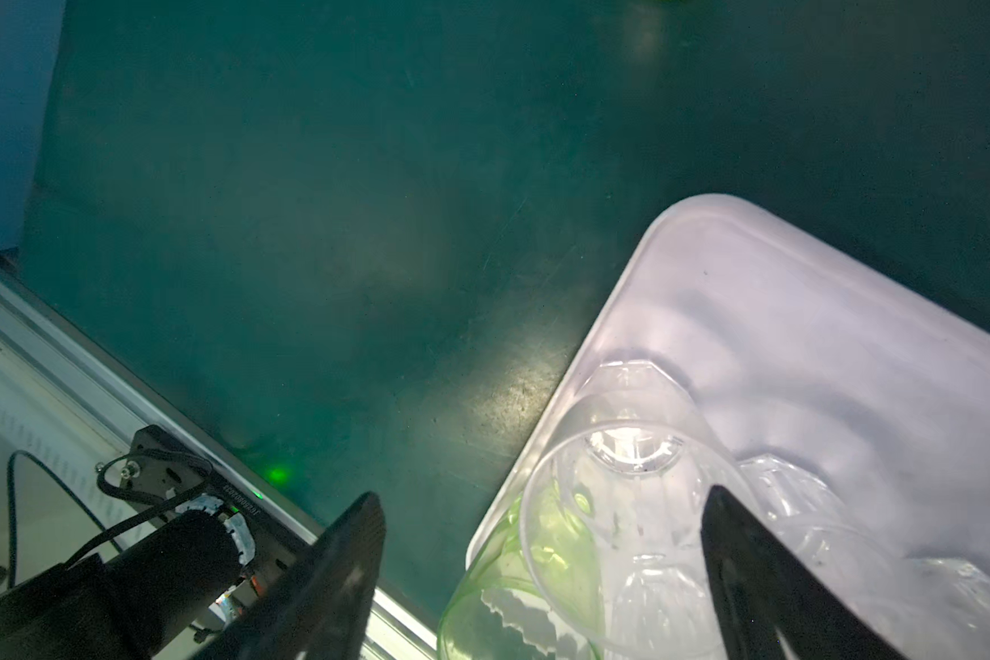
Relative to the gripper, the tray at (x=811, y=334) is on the right.
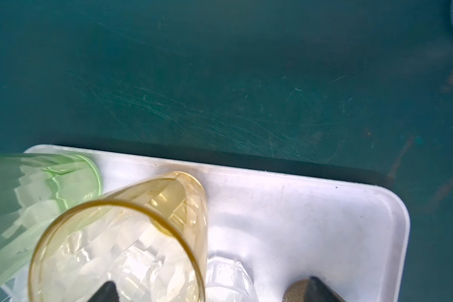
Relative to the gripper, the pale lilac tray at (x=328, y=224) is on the right.
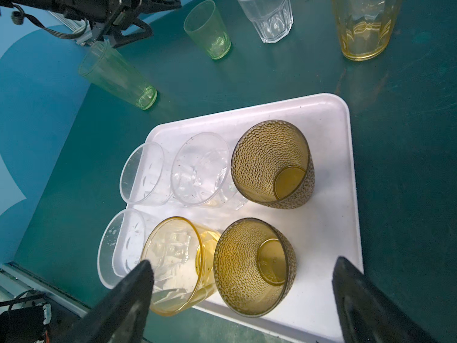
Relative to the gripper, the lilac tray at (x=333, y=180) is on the right.
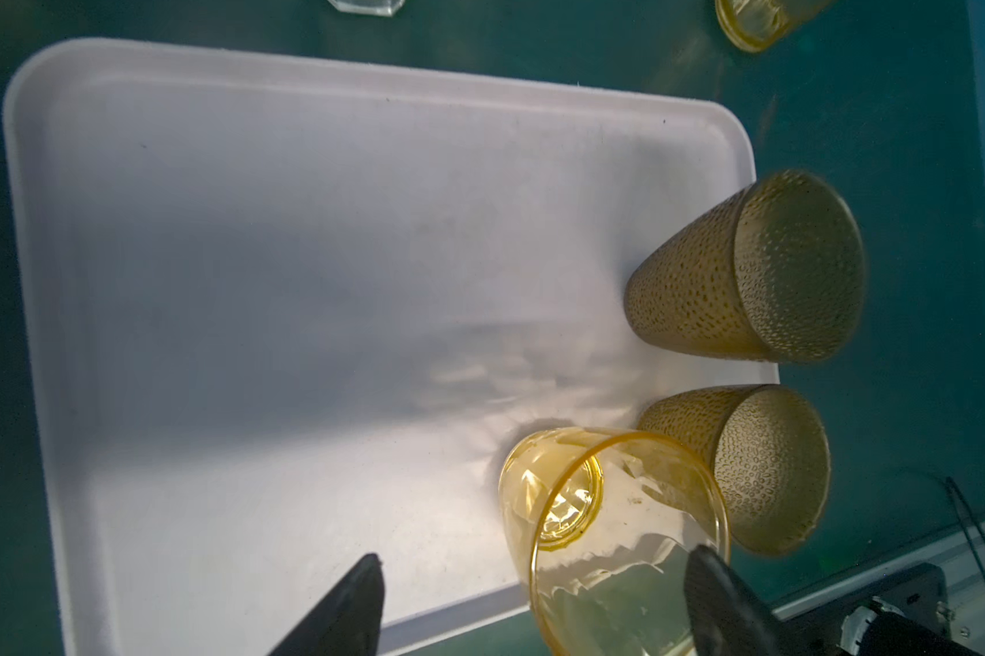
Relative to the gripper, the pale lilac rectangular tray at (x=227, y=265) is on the left.
